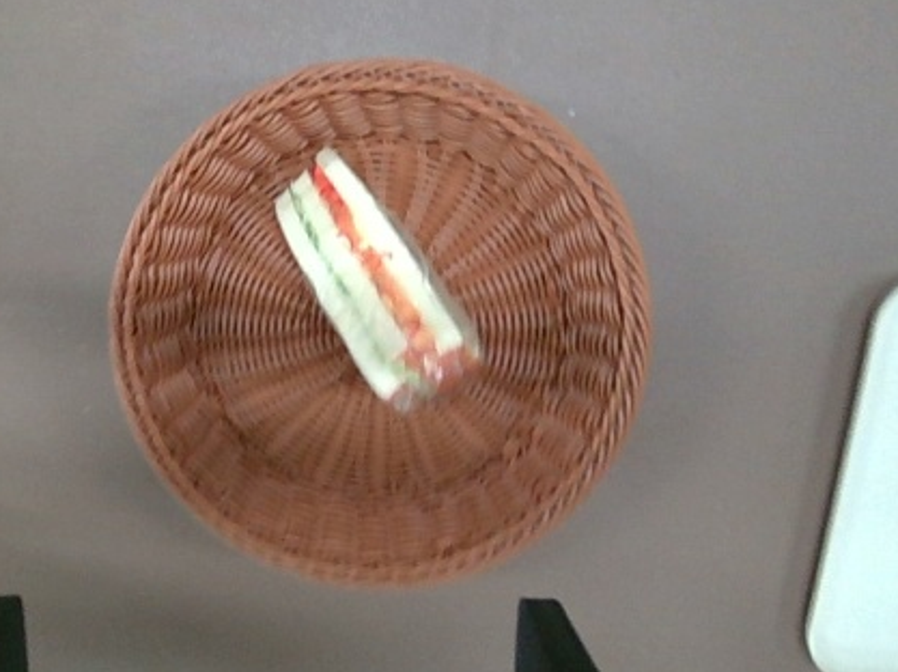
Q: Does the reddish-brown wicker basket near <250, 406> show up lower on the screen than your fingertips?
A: No.
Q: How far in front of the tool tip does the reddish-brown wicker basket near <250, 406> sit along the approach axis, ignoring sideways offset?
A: Still 345 millimetres.
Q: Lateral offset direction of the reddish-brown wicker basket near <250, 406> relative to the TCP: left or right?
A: Left, as far as I can tell.
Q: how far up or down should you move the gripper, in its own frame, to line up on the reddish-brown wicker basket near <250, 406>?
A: Move the gripper 44 millimetres down.
